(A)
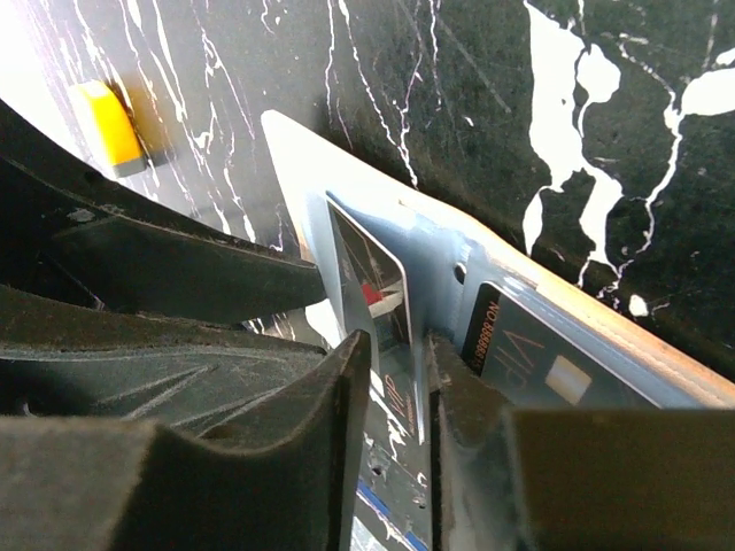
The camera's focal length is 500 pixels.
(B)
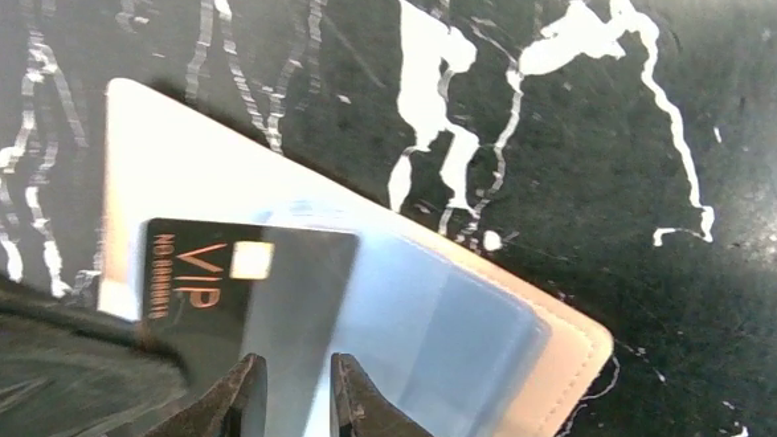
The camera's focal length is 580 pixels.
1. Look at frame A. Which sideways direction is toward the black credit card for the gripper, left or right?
Right.
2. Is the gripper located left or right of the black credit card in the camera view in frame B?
Right.
